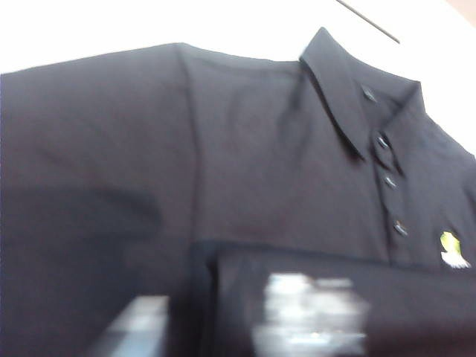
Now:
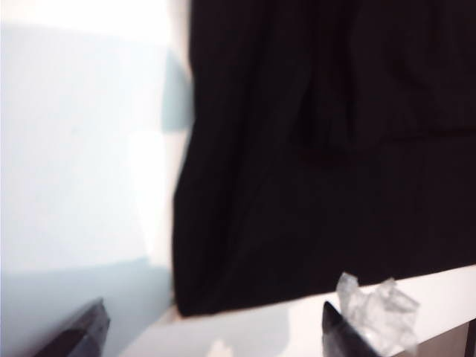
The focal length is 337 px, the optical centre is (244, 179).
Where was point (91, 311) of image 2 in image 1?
on the gripper
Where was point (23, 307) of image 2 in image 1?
out of view
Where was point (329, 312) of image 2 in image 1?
on the gripper
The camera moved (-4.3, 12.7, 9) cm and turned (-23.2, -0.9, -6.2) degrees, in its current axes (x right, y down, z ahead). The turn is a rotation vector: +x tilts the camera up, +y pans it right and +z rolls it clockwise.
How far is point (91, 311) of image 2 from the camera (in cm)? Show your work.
Same point in image 1: it moves with the camera, so can't triangulate
Estimated depth: about 8.8 cm
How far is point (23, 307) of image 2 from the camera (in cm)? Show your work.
Same point in image 1: out of view, so can't triangulate
Estimated depth: about 9.6 cm
